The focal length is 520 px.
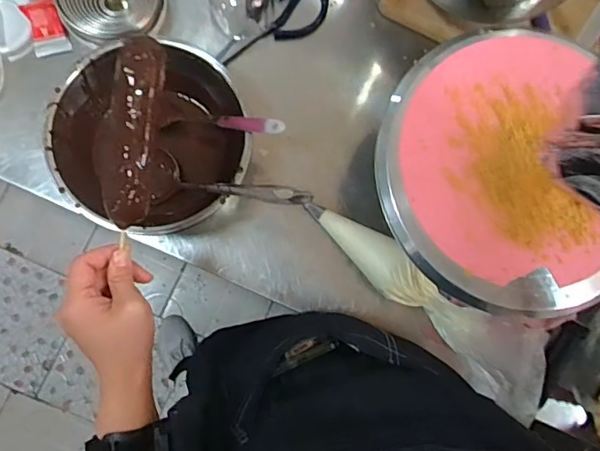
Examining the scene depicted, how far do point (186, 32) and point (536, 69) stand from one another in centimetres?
81.4

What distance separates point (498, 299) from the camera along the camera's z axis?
0.50m

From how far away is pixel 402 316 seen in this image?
612 millimetres

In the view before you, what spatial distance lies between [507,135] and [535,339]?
20.1 cm

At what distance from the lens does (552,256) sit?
1.647 feet

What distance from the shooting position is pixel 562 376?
600mm

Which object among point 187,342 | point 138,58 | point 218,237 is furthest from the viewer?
point 187,342

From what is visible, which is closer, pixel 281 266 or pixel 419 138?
pixel 419 138

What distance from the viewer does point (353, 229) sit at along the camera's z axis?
0.59 meters

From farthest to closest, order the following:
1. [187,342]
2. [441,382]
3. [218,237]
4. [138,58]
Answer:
[187,342] → [218,237] → [441,382] → [138,58]

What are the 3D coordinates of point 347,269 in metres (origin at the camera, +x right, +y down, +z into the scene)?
(0.056, 0.052, 0.614)

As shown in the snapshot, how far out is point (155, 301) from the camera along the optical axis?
1.35 m

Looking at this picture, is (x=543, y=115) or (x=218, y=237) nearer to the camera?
(x=543, y=115)

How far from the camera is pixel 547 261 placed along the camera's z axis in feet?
1.65

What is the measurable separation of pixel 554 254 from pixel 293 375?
0.28 metres

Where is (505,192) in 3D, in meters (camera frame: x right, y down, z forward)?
(0.199, -0.032, 0.501)

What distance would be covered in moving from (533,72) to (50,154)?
496 mm

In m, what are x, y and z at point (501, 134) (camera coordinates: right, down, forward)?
(0.200, -0.090, 0.514)

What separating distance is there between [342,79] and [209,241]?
0.31m

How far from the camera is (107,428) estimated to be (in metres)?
0.41

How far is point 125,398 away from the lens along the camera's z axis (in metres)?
0.42

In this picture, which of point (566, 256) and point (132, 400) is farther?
point (566, 256)

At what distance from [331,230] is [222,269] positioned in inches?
5.32
